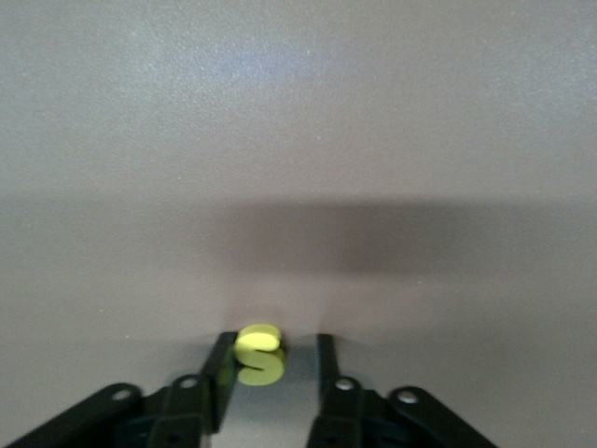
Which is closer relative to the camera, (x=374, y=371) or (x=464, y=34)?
(x=464, y=34)

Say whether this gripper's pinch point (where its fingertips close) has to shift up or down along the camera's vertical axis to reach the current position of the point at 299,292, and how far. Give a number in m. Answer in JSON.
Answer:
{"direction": "up", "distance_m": 0.032}

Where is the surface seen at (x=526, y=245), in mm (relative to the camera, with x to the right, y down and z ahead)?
(92, 8, 146)

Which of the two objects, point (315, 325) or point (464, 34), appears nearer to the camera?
point (464, 34)

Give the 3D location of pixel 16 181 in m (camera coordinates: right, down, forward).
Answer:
(-0.114, -0.018, 0.143)

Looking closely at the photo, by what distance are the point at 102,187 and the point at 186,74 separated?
56 mm

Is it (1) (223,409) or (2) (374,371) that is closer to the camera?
(1) (223,409)

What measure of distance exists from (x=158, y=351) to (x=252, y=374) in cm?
4.4

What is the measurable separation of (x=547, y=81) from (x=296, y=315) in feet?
0.44

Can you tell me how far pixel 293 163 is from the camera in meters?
0.14

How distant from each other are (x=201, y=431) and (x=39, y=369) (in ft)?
0.39

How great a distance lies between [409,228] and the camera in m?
0.14

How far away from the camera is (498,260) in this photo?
0.15m

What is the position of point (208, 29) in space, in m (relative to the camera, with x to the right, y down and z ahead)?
(-0.034, -0.072, 0.131)

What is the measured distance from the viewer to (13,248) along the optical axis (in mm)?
149

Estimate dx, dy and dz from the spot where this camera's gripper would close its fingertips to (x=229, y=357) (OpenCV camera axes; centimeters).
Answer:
(-1.8, -0.8, -2.1)

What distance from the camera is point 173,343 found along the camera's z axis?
157 millimetres

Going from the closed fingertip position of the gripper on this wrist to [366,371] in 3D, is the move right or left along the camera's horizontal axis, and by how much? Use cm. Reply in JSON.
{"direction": "right", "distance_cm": 4.0}

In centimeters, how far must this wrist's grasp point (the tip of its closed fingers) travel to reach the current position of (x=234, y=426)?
3.8

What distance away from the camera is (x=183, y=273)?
150 mm

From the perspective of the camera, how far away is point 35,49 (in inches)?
5.25

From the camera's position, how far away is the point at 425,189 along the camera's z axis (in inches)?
5.59

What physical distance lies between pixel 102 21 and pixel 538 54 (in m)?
0.16

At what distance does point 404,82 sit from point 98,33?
11.5cm

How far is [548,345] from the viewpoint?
0.15 metres
